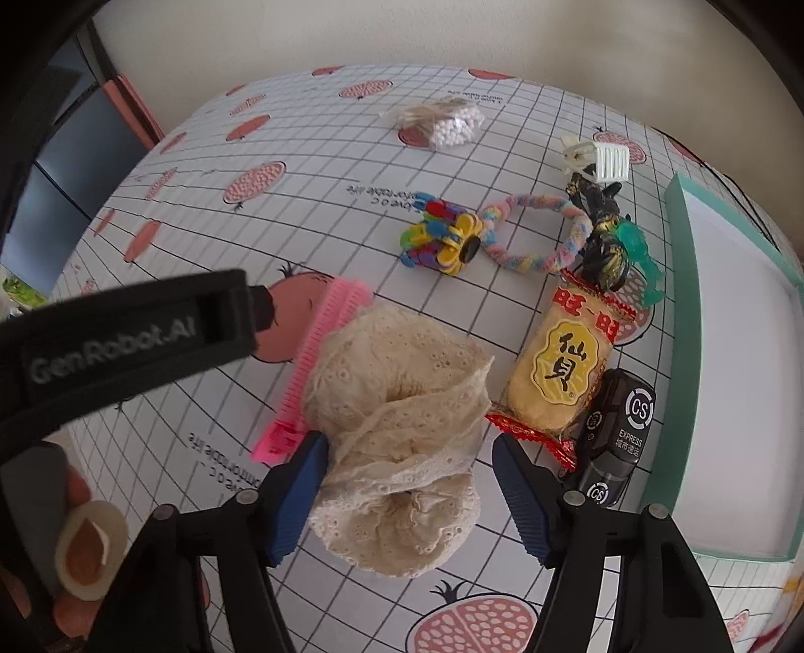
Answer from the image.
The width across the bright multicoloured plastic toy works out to 3.9cm.
